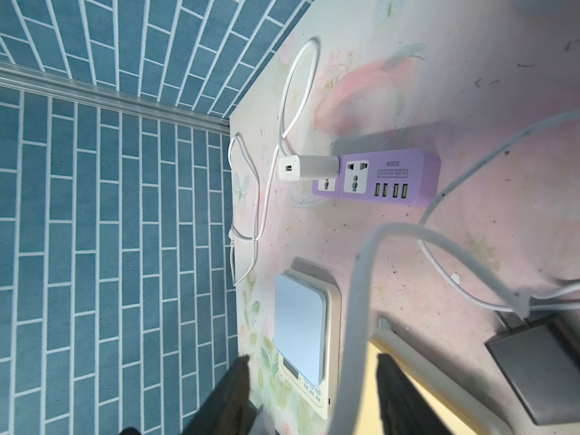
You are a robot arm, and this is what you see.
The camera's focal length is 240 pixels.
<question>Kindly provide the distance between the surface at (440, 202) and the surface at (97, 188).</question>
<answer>69.2 centimeters</answer>
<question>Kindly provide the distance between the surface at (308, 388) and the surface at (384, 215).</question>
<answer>26.4 centimeters</answer>
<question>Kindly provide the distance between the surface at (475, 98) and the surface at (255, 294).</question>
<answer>50.8 centimeters</answer>
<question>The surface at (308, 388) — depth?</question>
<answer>35.5 centimeters</answer>
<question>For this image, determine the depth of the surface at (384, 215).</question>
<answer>27.6 centimeters</answer>
